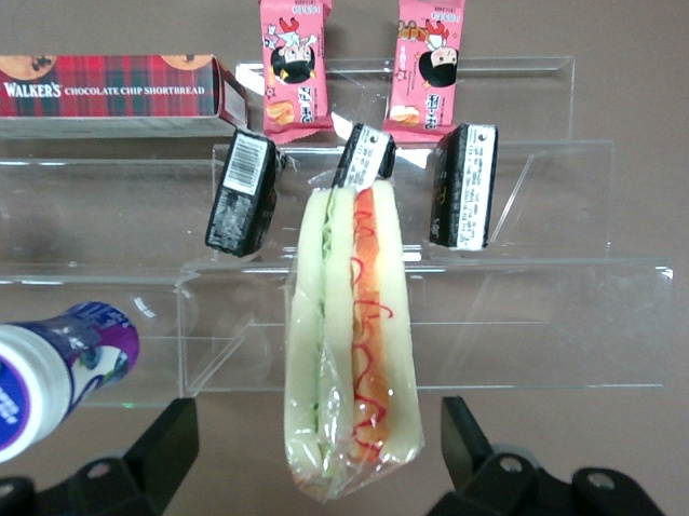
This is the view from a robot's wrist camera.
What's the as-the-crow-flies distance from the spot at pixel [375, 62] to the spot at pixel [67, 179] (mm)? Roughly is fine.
304 mm

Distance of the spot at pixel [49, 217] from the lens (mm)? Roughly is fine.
390 mm

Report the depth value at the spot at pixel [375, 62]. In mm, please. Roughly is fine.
376 mm

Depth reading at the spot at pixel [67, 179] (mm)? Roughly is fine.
385 mm

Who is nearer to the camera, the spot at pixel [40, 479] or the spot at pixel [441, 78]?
The spot at pixel [441, 78]

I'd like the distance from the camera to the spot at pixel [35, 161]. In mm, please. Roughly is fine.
383 mm

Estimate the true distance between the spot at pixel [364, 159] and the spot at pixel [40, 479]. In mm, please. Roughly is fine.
452 mm

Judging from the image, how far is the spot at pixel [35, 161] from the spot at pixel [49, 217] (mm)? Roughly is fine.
52 mm

